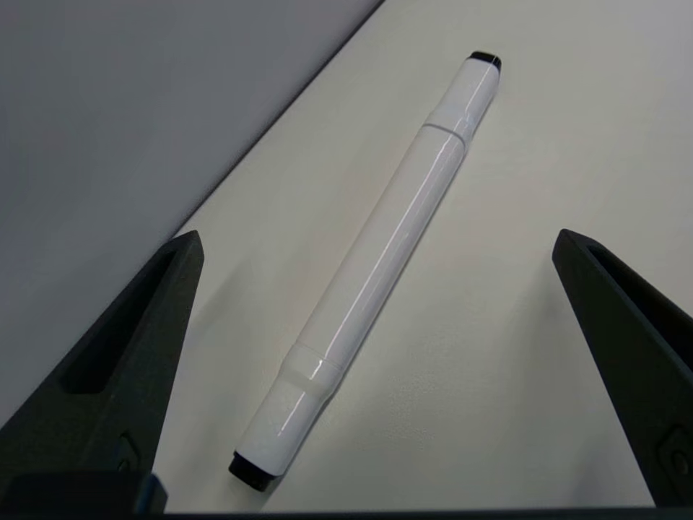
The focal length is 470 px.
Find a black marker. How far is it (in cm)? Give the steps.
Pixel: (378, 268)
Opposite edges: (247, 484), (494, 56)
Size in pixels = √((494 - 247)² + (484 - 56)²) = 494 px
Physical size ≈ 15.8 cm
Depth = focal length · physical size / size in pixels = 470 · 15.8 / 494 = 15.0 cm
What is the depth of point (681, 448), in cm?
7.5
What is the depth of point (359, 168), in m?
0.168
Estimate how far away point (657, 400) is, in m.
0.080
